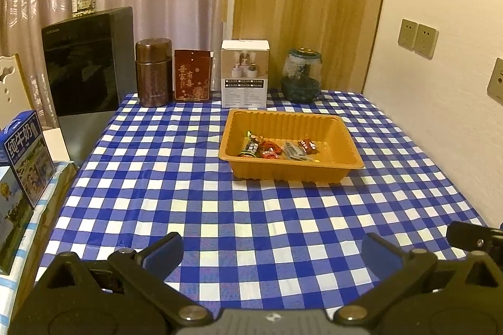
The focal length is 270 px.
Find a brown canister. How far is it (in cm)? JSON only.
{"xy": [153, 72], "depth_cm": 69.1}
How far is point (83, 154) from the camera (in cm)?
96.3
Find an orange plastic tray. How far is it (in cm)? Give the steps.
Location: (346, 166)
Endpoints: (220, 143), (357, 151)
Size in the image = √((357 - 220)² + (151 - 143)²) = 137 px
Real size ≈ 27.5 cm
Depth = focal length · real size / size in the image = 270 · 27.5 / 137 = 54.2 cm
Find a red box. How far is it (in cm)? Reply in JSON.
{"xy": [192, 74], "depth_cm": 73.7}
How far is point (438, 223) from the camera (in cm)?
47.0
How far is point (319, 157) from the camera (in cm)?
62.3
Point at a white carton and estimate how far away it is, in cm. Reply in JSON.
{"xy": [245, 74], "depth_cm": 73.4}
